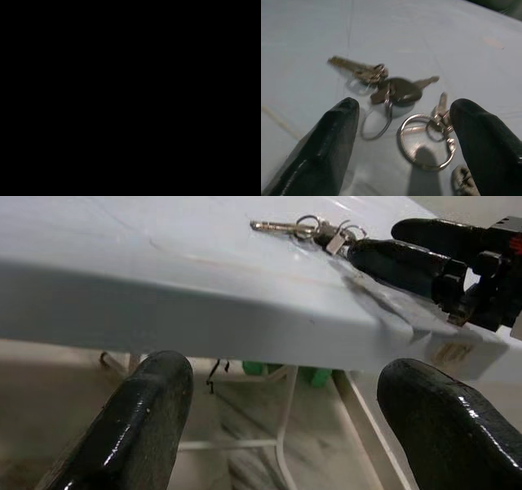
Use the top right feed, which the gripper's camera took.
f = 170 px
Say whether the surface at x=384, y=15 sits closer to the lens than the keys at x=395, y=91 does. no
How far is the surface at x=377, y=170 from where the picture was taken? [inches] 3.9
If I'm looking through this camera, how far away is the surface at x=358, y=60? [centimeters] 16.9
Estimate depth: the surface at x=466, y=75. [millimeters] 198
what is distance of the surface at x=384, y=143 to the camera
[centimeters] 11.2
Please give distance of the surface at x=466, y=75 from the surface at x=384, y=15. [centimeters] 17.4
